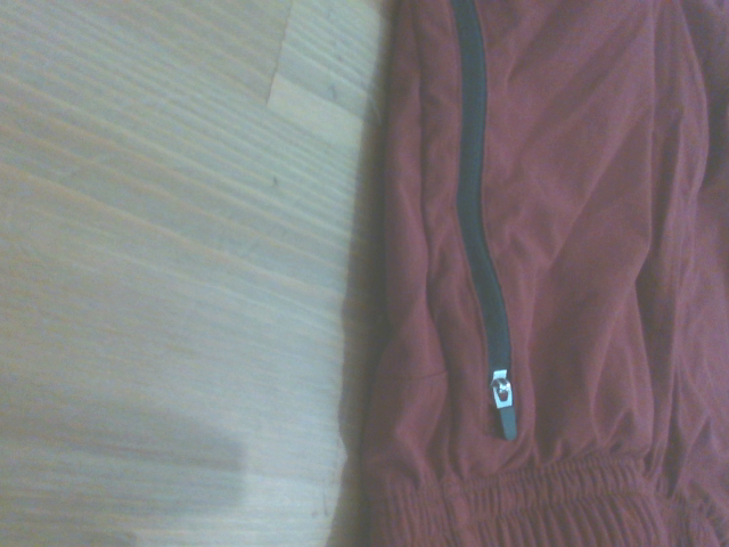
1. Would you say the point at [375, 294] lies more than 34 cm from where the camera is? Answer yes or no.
no
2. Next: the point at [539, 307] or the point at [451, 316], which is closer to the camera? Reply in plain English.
I'd say the point at [451, 316].
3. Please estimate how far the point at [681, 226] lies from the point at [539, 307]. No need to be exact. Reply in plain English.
Around 10 cm.
